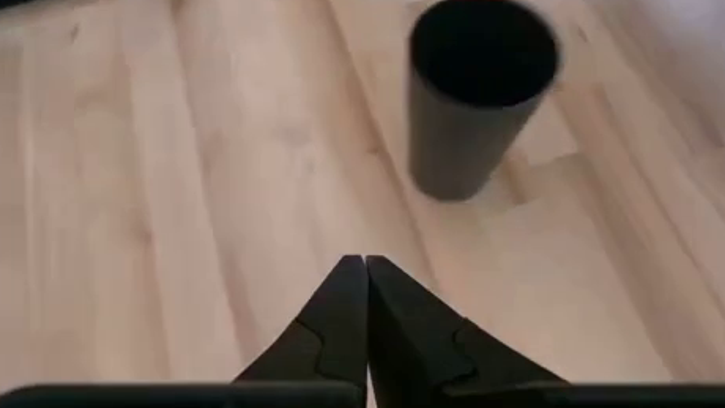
Question: How far is the black cup at [481, 114] from me, looking through this camera?
Answer: The z-distance from the camera to the black cup at [481, 114] is 9.8 in.

Question: Checking: how far is the spot at [498, 183] from my camera right now?
Answer: From the viewpoint of this photo, the spot at [498, 183] is 14.8 in away.

Question: How distant is the spot at [498, 183] from the black cup at [481, 114]?
Answer: A string stretched from the black cup at [481, 114] to the spot at [498, 183] would measure 5.4 in.

Question: For this photo, is the spot at [144, 344] or the spot at [457, 342] closer to the camera?
Answer: The spot at [144, 344] and the spot at [457, 342] differ in depth, and the closer of them is the spot at [457, 342].

